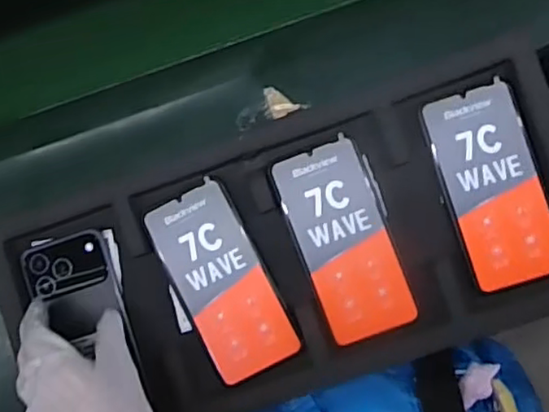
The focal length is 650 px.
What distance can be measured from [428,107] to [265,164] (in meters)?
0.142

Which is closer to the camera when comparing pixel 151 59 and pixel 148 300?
pixel 148 300

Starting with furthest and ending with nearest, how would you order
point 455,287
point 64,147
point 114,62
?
point 114,62 → point 64,147 → point 455,287

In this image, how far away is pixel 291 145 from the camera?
54.8cm

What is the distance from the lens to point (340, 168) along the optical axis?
539mm

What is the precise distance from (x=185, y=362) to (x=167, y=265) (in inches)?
3.23

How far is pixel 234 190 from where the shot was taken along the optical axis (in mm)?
549

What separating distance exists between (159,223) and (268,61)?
0.924 feet

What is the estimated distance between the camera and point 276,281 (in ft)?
1.762

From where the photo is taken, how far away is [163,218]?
1.787 feet

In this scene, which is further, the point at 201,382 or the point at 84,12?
the point at 84,12

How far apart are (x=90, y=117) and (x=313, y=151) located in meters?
0.351

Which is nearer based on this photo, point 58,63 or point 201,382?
point 201,382

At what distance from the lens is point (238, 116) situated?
727mm

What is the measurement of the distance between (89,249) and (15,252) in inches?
2.53

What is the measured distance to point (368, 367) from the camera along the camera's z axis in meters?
0.541

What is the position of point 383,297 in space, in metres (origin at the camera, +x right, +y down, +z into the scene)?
(0.089, 0.075, 0.537)

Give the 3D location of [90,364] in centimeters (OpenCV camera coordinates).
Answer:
(-13.3, 11.5, 46.4)

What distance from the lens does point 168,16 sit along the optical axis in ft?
2.807

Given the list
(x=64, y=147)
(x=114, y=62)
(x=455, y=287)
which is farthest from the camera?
(x=114, y=62)

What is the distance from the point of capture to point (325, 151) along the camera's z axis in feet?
1.781

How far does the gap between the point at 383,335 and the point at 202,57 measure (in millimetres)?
404

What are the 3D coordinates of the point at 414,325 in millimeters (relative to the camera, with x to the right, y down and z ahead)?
(116, 99, 541)
